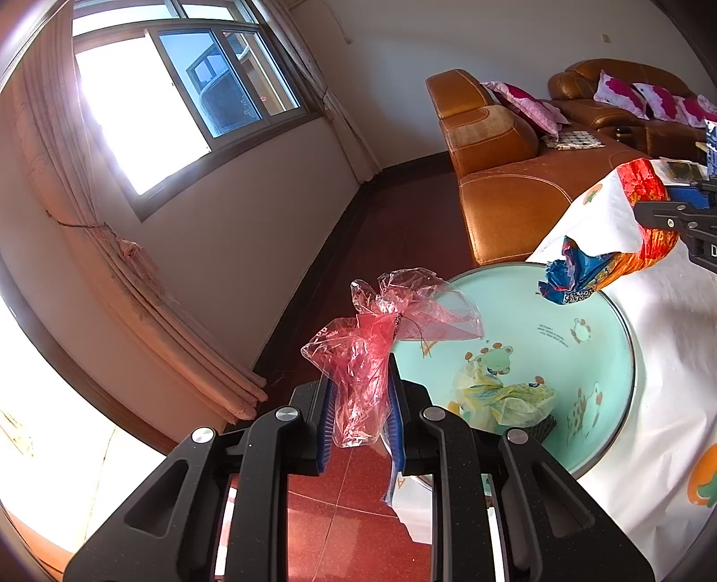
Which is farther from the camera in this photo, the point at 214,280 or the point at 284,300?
the point at 284,300

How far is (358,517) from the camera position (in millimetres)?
594

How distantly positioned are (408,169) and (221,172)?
188.9cm

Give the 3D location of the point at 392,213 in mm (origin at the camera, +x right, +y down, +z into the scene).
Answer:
(246, -599, 1984)

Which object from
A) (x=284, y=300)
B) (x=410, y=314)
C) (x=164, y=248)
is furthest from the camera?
(x=284, y=300)

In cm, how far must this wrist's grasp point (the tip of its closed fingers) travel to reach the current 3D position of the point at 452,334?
6.1

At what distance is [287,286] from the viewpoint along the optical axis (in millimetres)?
1410

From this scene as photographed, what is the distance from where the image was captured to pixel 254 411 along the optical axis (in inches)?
34.79

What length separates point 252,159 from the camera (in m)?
1.263

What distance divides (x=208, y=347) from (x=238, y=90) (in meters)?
1.587

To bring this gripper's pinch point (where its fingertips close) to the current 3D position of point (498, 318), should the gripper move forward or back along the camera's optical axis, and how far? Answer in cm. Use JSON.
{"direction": "forward", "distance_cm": 16.3}

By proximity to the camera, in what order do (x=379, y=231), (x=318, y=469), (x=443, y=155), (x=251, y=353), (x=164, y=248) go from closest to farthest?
1. (x=318, y=469)
2. (x=164, y=248)
3. (x=251, y=353)
4. (x=379, y=231)
5. (x=443, y=155)

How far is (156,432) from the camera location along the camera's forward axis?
63.4 centimetres

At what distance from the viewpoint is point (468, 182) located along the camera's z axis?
91.6 centimetres

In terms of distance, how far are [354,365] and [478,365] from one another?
0.276m

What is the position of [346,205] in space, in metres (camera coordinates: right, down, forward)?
(-0.103, -0.712, 2.139)

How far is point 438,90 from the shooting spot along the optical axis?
1.137 meters

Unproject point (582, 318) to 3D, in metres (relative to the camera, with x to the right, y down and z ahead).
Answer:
(0.217, 0.023, 0.204)

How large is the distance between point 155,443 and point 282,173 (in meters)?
1.494

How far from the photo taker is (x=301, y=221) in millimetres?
1597

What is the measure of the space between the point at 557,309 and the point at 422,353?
0.512 feet

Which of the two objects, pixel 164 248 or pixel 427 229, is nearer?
pixel 164 248

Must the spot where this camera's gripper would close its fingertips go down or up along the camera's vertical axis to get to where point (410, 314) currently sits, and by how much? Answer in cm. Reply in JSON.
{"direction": "up", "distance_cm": 2.4}

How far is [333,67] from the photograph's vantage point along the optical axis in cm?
189.2

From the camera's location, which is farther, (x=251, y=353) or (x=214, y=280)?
(x=251, y=353)

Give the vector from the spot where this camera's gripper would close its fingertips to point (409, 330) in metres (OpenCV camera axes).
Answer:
(0.027, -0.016, 0.012)

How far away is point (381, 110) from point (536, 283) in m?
2.525
